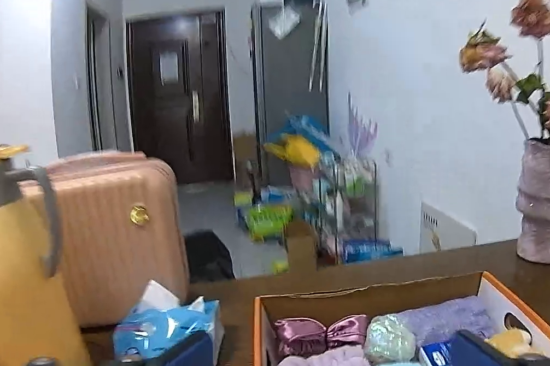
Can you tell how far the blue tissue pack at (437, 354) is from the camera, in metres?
0.445 metres.
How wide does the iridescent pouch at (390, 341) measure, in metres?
0.058 metres.
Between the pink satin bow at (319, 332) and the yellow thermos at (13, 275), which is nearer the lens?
The yellow thermos.
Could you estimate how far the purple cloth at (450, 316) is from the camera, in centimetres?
51.4 centimetres.
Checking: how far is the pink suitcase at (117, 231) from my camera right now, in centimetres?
50.6 centimetres.
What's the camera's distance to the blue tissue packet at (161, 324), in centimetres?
46.8 centimetres.
